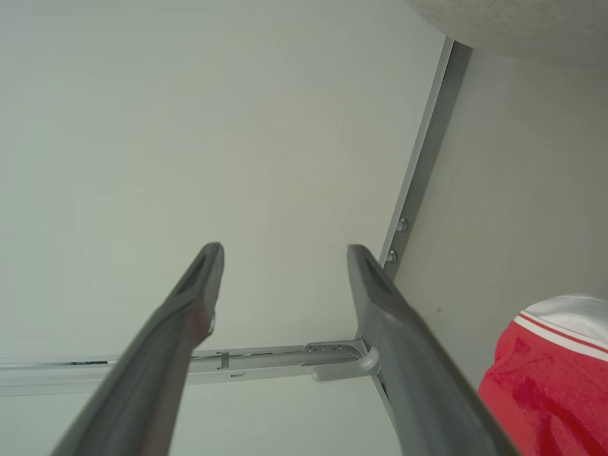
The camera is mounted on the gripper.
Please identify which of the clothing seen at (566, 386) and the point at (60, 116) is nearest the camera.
Closer: the clothing seen at (566, 386)

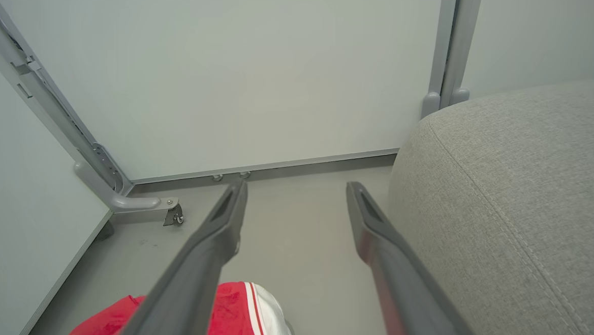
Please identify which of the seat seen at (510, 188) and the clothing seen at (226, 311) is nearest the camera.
Closer: the seat

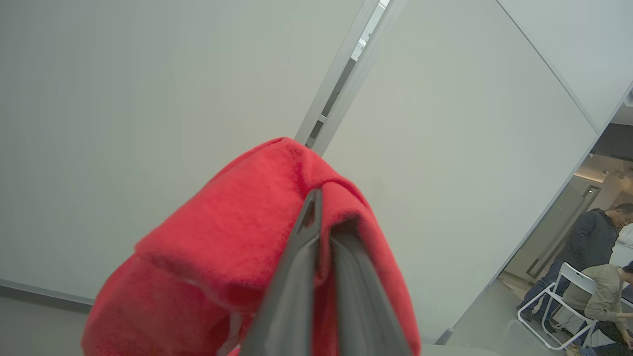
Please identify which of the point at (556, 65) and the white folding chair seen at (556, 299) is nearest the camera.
Closer: the point at (556, 65)

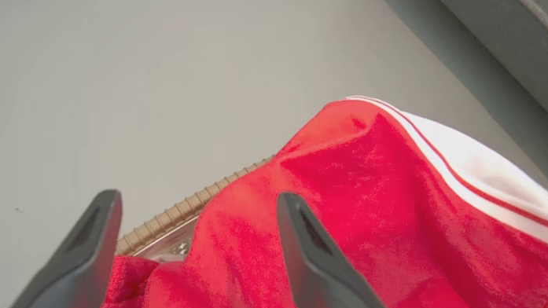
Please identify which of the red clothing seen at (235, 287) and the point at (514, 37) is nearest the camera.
Closer: the red clothing seen at (235, 287)

